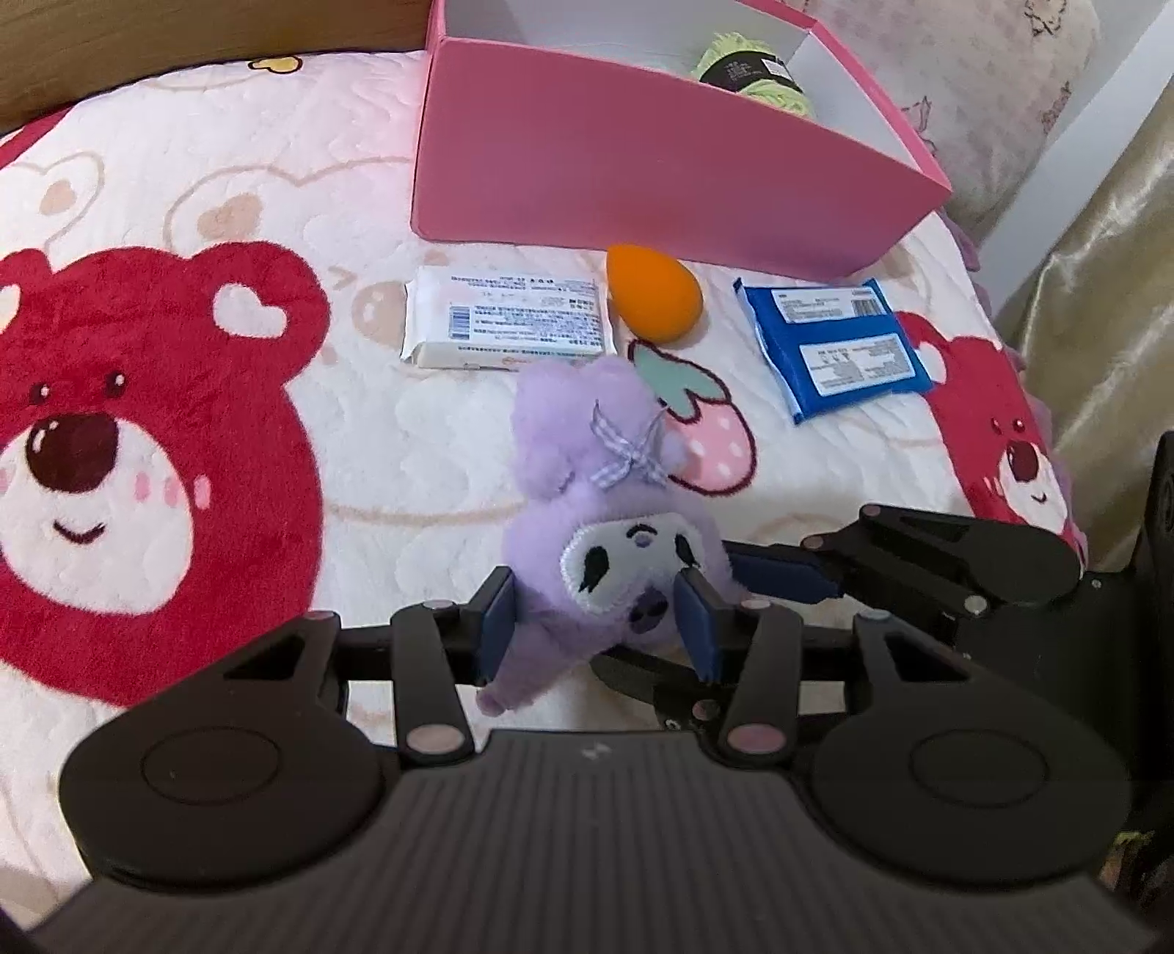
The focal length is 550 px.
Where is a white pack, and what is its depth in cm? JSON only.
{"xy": [507, 327], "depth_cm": 21.5}
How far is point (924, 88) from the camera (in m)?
0.353
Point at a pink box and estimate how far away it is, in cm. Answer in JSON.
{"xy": [661, 169], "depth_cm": 21.7}
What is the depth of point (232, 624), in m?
0.152
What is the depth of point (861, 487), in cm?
26.3
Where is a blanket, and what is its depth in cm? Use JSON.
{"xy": [147, 412], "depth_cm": 16.4}
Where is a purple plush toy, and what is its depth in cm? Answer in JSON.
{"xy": [602, 507], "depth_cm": 15.6}
